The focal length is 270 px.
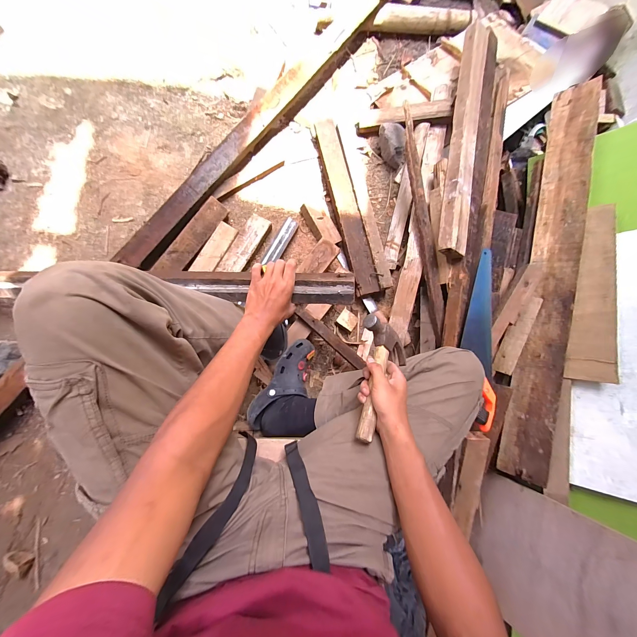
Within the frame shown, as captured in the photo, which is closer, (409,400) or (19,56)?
(409,400)

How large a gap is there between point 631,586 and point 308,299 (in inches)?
32.05

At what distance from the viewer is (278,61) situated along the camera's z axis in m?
0.89

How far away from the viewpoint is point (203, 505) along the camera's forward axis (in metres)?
0.34

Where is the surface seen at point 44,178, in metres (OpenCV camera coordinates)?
(-0.770, -0.394, 0.765)

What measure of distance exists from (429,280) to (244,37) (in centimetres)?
102.7

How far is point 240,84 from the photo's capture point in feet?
2.92

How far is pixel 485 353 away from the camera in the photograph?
65.1 centimetres

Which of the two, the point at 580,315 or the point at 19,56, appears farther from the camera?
the point at 19,56

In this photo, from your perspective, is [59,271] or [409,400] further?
[409,400]

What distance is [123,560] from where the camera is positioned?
0.631 ft

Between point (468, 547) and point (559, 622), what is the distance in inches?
22.19

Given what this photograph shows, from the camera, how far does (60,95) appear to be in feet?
2.61

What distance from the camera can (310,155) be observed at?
34.47 inches

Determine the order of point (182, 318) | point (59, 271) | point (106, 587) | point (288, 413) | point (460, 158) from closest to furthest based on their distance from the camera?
point (106, 587)
point (59, 271)
point (182, 318)
point (288, 413)
point (460, 158)

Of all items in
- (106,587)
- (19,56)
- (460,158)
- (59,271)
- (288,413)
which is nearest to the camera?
(106,587)

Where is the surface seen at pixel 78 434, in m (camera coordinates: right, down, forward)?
(-0.237, 0.114, 0.269)

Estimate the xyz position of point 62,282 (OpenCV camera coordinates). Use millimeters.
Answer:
(-242, -34, 257)

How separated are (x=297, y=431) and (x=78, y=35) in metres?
1.36

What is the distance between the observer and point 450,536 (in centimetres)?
35.3

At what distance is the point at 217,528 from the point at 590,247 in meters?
0.95

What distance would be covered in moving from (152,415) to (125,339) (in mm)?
93

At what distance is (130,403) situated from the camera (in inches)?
11.52
